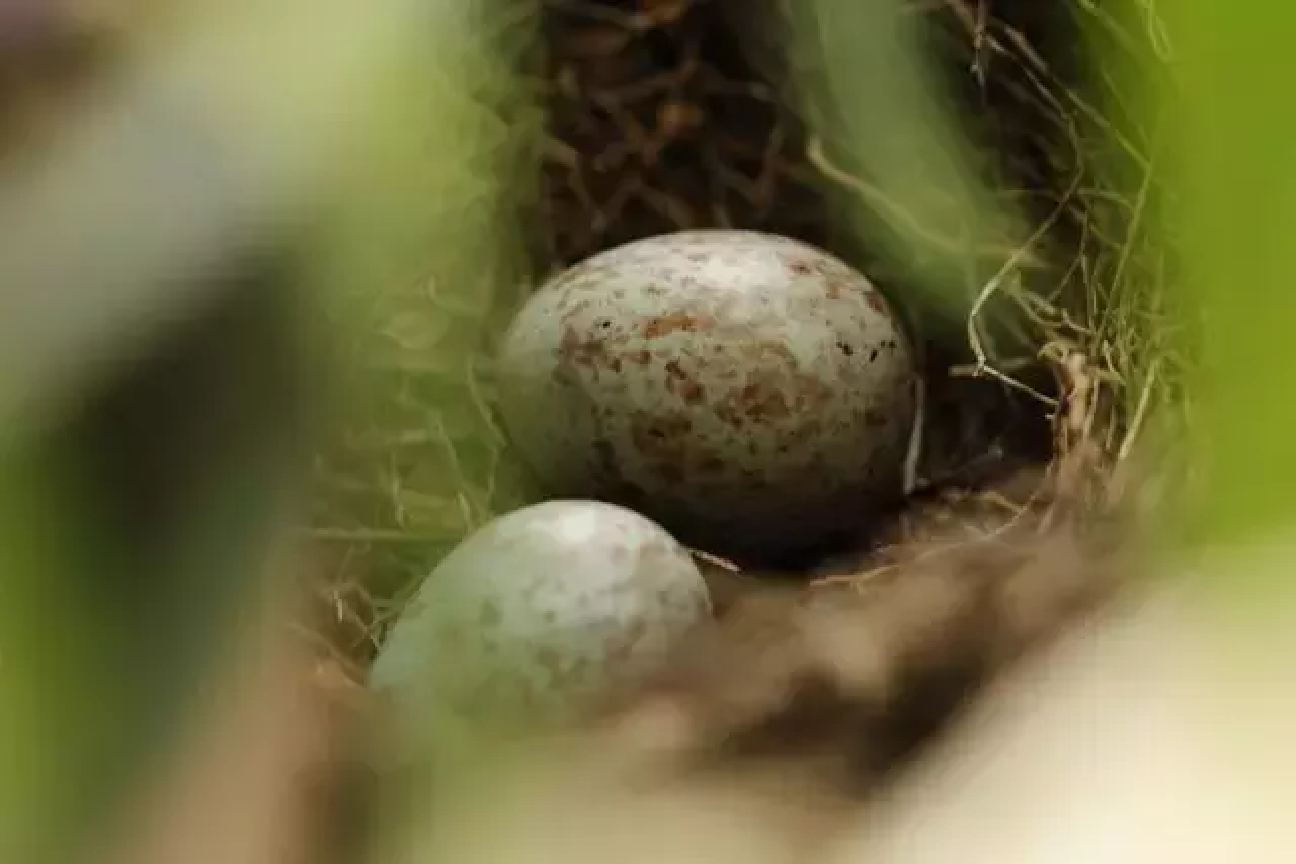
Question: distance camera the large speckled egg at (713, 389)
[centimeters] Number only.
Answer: 13.7

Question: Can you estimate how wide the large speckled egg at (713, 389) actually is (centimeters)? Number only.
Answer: 1.7

